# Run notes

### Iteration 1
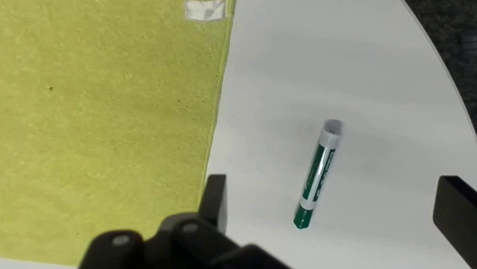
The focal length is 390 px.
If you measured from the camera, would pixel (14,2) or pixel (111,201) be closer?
Pixel (14,2)
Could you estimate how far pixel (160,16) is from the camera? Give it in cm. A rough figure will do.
36 cm
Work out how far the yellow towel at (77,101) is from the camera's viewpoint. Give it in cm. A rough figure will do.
40 cm

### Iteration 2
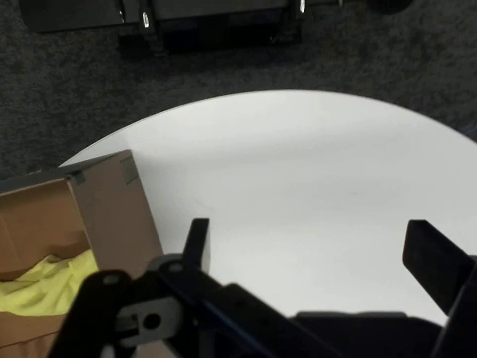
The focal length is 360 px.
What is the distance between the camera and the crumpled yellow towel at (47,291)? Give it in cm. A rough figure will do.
60 cm
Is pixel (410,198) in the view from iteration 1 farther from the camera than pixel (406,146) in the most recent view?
No
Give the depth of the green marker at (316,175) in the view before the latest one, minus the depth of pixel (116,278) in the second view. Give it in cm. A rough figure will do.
32 cm
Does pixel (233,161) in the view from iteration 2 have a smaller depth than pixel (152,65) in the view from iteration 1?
No
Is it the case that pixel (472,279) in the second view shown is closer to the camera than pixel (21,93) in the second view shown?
Yes
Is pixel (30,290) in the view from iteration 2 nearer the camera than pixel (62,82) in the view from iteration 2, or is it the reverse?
Pixel (30,290) in the view from iteration 2
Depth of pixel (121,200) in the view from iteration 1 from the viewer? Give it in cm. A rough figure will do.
45 cm
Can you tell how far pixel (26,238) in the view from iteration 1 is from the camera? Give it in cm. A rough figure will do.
48 cm
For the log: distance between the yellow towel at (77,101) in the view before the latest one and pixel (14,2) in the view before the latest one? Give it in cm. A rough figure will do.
10 cm
